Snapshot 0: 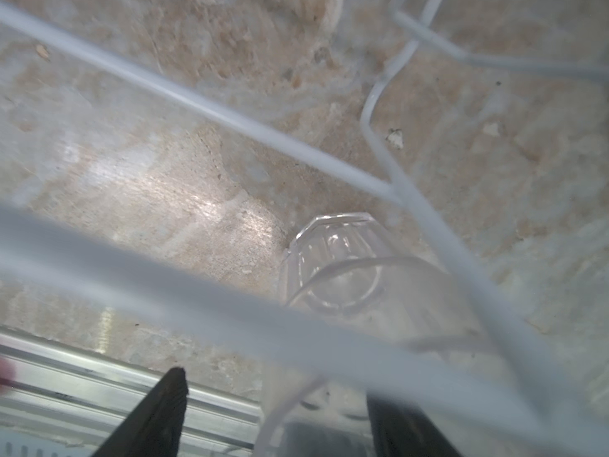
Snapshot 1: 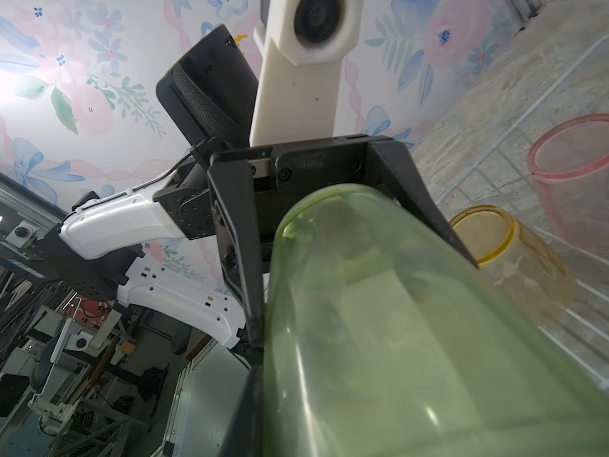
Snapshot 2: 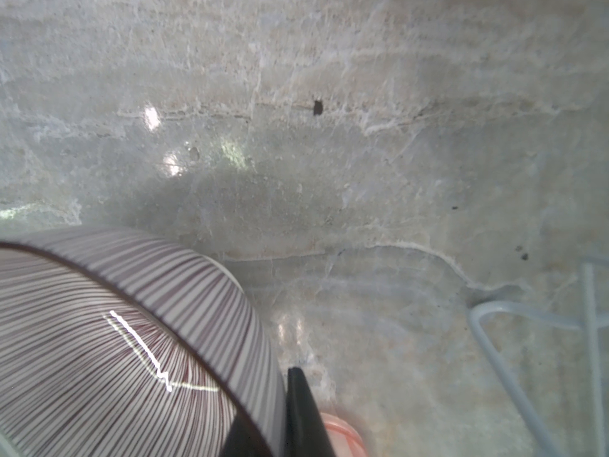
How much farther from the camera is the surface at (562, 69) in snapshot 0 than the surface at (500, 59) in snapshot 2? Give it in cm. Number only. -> 2.2
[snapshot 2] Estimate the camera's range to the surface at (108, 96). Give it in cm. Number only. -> 10.6
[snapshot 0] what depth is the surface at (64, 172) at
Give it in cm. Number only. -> 12.2
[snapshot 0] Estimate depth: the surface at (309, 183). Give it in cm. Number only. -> 13.7
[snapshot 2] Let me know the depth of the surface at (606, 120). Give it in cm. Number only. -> 11.3
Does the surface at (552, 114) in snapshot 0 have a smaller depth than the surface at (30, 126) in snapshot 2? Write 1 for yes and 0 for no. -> 0
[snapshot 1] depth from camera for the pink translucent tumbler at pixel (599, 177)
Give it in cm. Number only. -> 23.8
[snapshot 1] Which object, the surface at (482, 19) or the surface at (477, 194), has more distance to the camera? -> surface at (482, 19)
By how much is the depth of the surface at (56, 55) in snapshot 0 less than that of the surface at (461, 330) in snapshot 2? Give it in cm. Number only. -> 3.6
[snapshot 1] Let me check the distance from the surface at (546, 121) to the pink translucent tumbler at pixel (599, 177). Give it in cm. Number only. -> 24.8
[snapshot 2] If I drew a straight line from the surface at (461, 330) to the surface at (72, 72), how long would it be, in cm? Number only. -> 19.8
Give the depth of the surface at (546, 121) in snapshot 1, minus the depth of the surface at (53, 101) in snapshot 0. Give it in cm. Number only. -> 32.2
